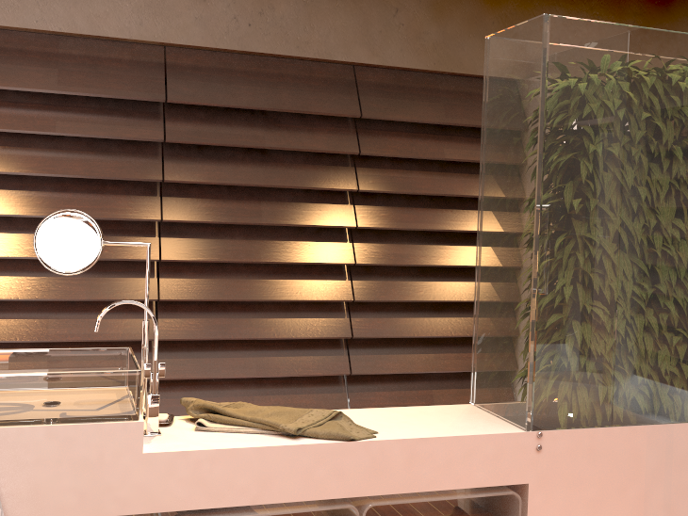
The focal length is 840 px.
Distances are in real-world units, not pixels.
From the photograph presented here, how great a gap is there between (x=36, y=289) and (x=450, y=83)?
2.37 metres

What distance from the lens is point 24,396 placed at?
78.2 inches

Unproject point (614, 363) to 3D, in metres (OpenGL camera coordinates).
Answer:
(0.81, -0.32, -2.50)

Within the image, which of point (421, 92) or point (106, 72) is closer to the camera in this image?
point (106, 72)

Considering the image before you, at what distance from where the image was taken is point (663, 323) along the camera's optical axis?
2.54 metres

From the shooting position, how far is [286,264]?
4279 mm

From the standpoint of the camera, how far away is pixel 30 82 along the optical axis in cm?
376

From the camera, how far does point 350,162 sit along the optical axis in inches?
171

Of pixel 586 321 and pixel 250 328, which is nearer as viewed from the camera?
pixel 586 321

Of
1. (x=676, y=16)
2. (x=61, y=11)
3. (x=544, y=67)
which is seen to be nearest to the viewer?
(x=544, y=67)

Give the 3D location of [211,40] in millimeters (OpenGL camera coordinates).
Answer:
(-649, 1065, -4067)

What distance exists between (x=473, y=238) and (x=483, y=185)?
6.33 feet

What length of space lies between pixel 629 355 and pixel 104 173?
2.50 m

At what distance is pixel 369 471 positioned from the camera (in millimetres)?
2272

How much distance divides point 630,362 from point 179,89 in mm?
2479

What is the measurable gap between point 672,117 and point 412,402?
7.78 feet

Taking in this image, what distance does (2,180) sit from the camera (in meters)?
3.82

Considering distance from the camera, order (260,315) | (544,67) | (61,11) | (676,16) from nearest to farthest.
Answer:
(544,67) → (61,11) → (260,315) → (676,16)

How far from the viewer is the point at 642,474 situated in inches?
101

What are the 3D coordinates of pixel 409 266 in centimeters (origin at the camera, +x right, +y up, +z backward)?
(35, -5, -449)

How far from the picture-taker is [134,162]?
395 cm

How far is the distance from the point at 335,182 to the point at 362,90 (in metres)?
0.51

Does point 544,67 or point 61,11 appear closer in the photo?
point 544,67
